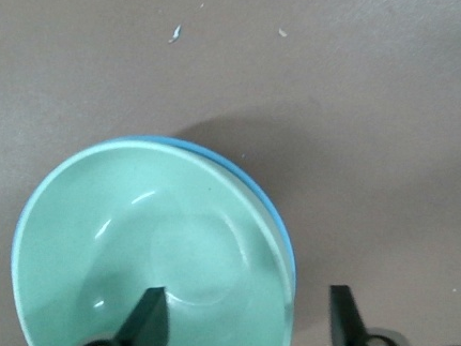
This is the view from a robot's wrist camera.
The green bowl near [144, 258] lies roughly 9 centimetres from the fingertips.
